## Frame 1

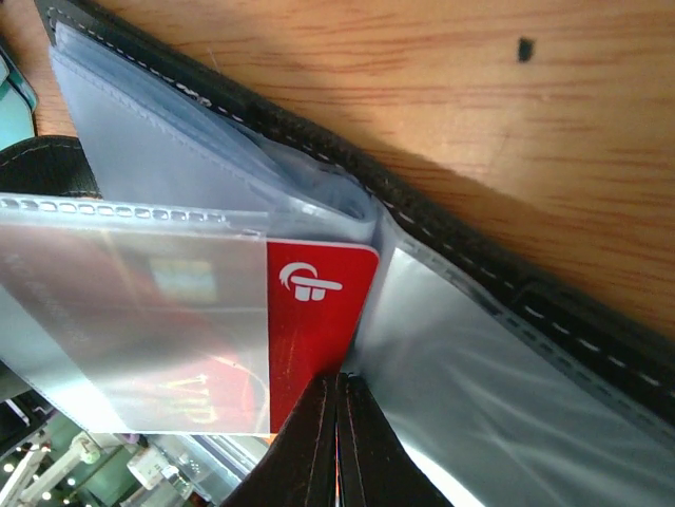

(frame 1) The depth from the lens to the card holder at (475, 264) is 0.050 meters.
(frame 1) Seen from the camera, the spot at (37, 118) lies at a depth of 0.132 meters.
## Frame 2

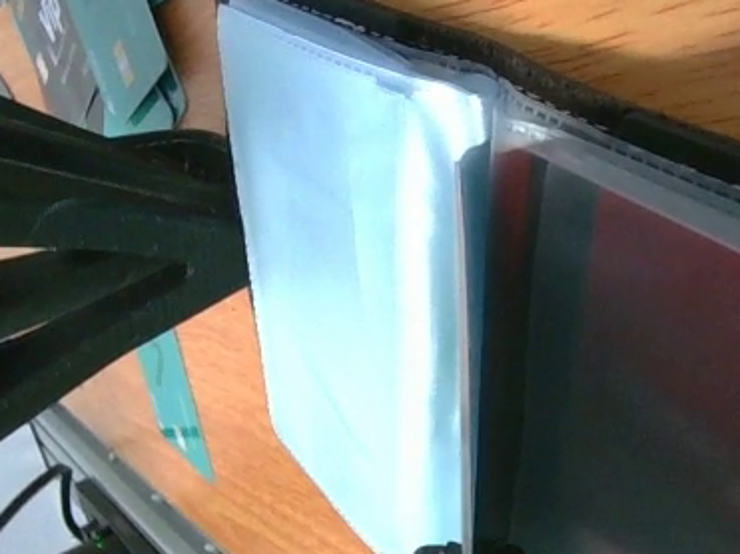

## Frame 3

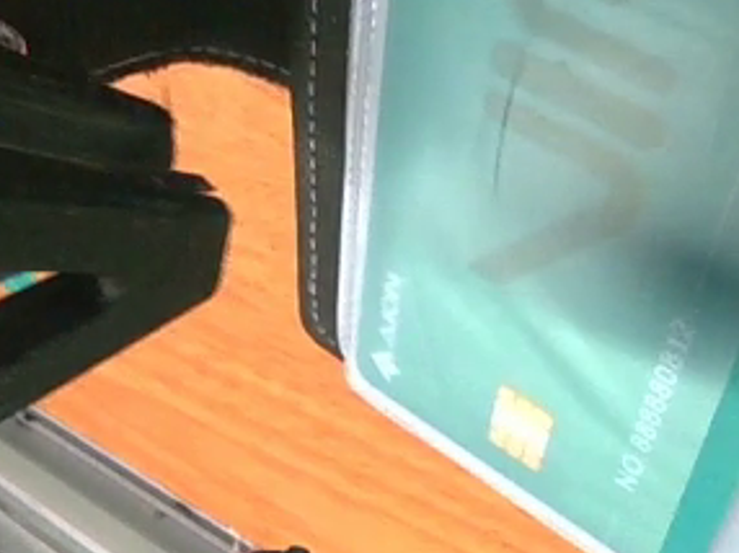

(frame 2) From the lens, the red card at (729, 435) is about 0.078 meters away.
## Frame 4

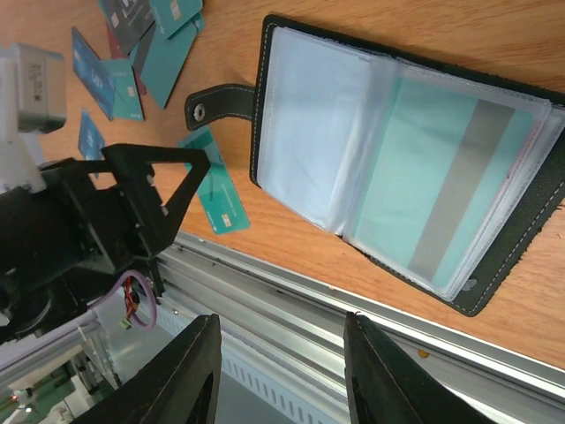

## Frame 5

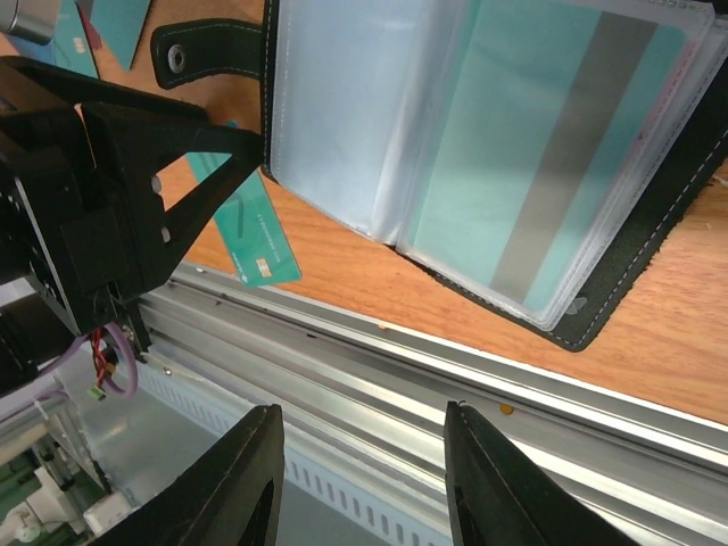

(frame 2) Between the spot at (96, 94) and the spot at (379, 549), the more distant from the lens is the spot at (96, 94).
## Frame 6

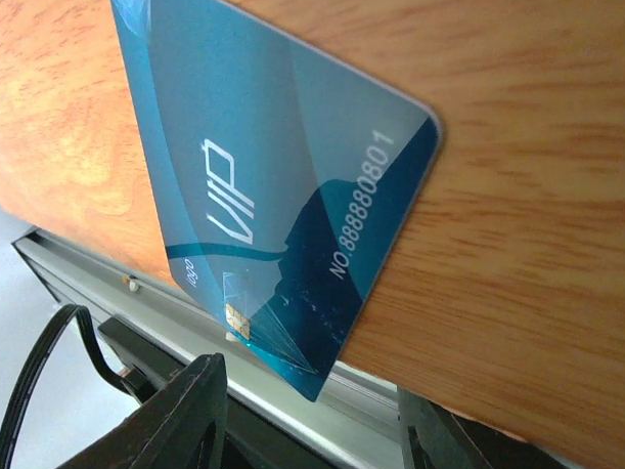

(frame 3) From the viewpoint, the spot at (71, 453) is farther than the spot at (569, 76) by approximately 0.200 meters.
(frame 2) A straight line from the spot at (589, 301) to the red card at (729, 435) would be 0.022 meters long.
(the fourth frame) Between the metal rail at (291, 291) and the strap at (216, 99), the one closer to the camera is the strap.
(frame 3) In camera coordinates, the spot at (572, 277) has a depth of 0.109 meters.
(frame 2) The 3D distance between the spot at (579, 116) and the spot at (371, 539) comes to 0.095 meters.
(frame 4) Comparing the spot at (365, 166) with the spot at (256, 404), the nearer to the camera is the spot at (365, 166).
